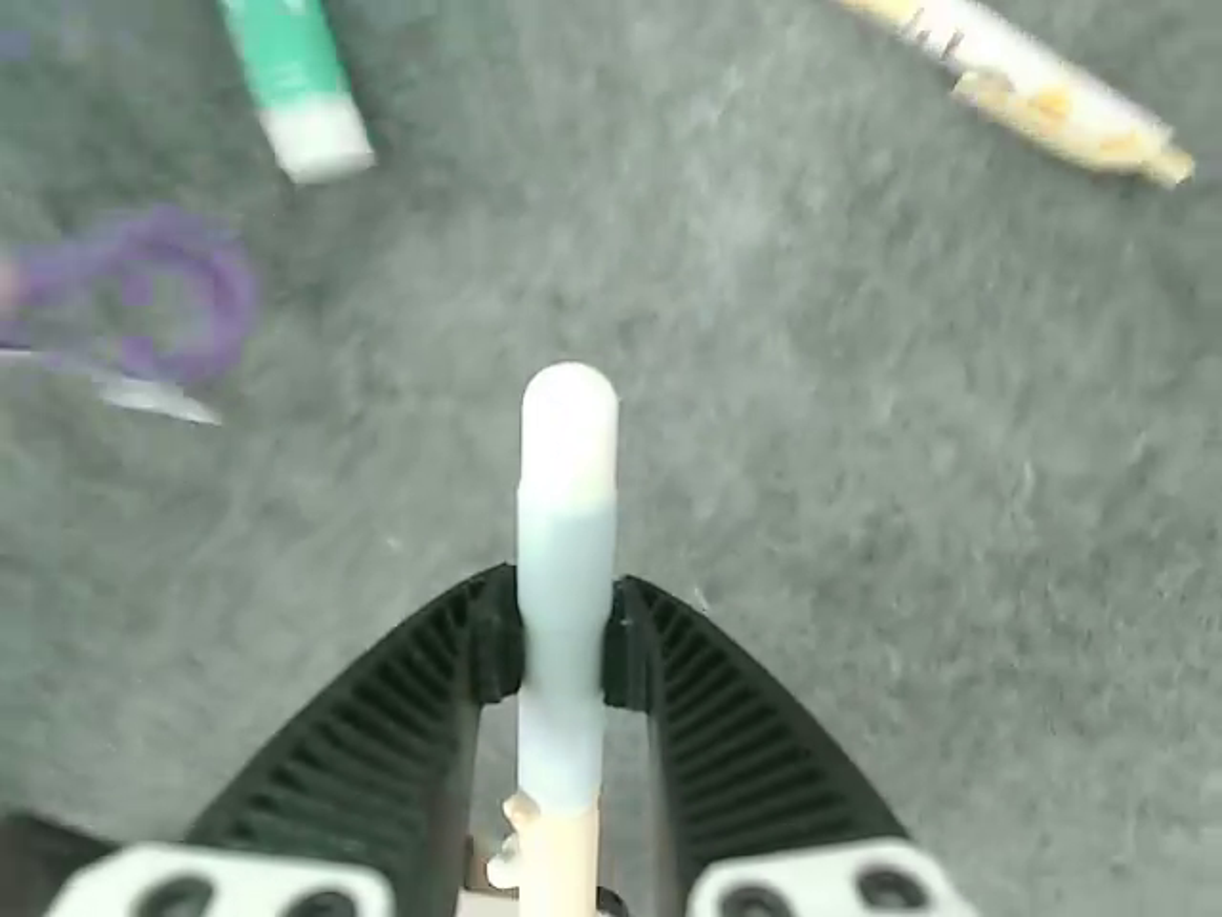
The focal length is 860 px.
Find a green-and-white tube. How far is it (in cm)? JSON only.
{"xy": [293, 77], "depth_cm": 18.2}
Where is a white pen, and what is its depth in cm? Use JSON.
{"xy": [568, 495], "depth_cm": 11.5}
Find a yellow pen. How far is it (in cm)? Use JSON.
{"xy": [1014, 81], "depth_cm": 19.3}
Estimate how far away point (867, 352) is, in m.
0.220
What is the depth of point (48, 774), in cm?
26.5
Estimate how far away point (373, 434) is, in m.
0.228
